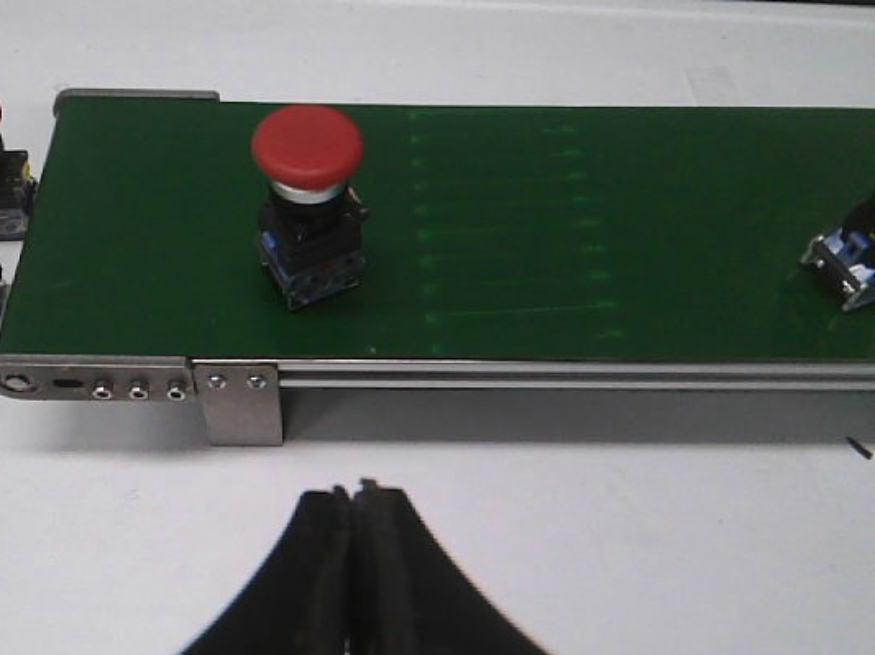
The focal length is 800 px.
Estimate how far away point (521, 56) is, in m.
0.53
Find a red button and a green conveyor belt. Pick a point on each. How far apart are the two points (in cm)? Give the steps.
Red button: pixel (307, 146), depth ≈ 28.3 cm
Green conveyor belt: pixel (618, 233), depth ≈ 35.6 cm
Offset in the image plane ≈ 13.4 cm
Depth offset = 35.6 - 28.3 = 7.3 cm
Straight-line distance = √(offset in the image plane² + depth offset²) = √(13.4² + 7.3²) = 15.3 cm
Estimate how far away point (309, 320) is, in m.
0.33
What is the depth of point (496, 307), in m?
0.33
